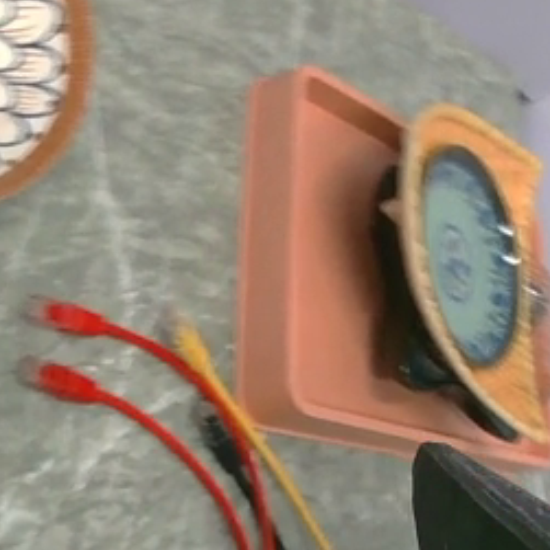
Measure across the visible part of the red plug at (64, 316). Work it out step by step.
Physical span ≈ 4.2 cm
Opposite edges: (26, 304), (105, 330)
Span in pixels = sqrt((105 - 26)^2 + (330 - 304)^2) = 83 px
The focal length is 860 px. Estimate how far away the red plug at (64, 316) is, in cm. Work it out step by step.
Depth = focal length * physical span / span in pixels = 860 * 4.2 / 83 = 43.5 cm
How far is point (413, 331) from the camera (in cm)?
53.5
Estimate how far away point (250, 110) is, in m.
0.544
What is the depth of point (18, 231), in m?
0.411
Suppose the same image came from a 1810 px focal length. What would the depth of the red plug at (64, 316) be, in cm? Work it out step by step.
Depth = focal length * physical span / span in pixels = 1810 * 4.2 / 83 = 91.6 cm
